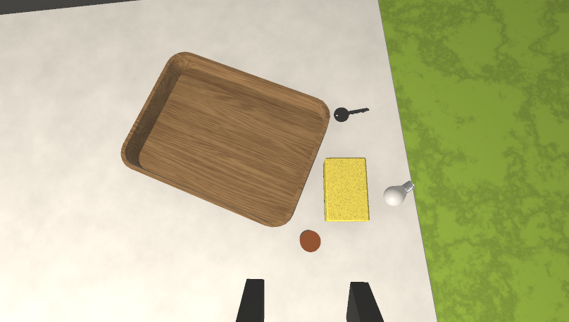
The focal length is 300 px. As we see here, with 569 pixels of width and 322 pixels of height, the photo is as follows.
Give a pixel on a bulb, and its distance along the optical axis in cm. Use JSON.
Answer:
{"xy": [397, 193], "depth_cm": 41.3}

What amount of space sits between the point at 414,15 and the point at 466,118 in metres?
0.469

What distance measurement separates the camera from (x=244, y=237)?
437 mm

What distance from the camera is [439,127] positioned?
1.112 meters

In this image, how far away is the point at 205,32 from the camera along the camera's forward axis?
0.513 metres

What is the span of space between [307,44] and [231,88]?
0.148 meters

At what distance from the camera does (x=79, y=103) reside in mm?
494

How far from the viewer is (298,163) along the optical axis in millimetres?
454

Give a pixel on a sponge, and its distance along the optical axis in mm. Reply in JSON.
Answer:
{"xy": [346, 189], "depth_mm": 408}

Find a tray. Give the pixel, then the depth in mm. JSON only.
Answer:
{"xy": [228, 138], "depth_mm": 467}

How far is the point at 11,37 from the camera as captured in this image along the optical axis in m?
0.527

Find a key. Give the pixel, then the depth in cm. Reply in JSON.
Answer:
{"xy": [346, 113], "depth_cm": 46.7}

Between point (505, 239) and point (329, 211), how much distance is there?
948 mm

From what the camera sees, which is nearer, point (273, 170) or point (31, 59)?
point (273, 170)

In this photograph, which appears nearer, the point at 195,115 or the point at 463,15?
the point at 195,115

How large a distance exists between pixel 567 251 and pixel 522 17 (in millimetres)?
902

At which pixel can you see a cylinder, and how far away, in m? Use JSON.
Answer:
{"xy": [310, 240], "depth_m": 0.360}

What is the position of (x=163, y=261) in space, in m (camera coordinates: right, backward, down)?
(-0.176, -0.435, 0.146)

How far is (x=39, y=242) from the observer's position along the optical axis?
0.448 m

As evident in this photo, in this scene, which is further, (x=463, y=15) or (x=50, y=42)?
(x=463, y=15)

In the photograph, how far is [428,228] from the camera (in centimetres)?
103.7

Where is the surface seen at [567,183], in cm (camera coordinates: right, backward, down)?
(99.6, -104.9, 7.9)
